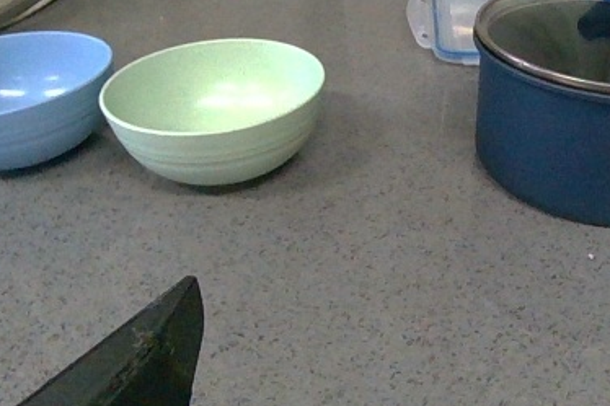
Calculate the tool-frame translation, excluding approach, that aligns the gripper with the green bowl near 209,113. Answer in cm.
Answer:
It's 14.2 cm to the left and 13.1 cm down in the gripper's frame.
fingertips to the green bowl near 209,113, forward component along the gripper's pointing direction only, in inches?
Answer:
12.6 in.
